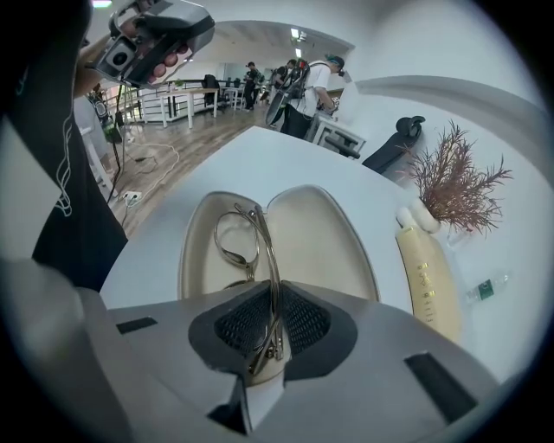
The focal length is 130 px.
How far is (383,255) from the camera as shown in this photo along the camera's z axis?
7.43 inches

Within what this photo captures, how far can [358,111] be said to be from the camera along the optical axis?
144.4 centimetres

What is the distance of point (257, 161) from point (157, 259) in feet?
0.827

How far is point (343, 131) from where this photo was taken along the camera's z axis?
4.090 ft

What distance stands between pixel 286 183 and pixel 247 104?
4.869m

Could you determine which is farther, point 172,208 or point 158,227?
point 172,208

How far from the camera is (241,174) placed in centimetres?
23.3

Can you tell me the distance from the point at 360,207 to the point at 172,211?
345mm

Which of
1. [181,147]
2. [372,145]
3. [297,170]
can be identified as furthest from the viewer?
[181,147]

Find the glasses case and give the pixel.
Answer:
[325,242]

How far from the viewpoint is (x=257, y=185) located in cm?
22.2

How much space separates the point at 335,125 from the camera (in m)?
1.215

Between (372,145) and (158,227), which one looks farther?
(372,145)

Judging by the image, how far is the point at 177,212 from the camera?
15.2 cm

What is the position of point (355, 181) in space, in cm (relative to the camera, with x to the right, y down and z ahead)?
(22.5, -10.9, 33.5)

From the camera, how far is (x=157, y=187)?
3.306 feet

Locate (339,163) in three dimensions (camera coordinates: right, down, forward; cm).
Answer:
(20.8, -18.6, 39.0)

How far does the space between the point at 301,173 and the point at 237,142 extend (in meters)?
0.196
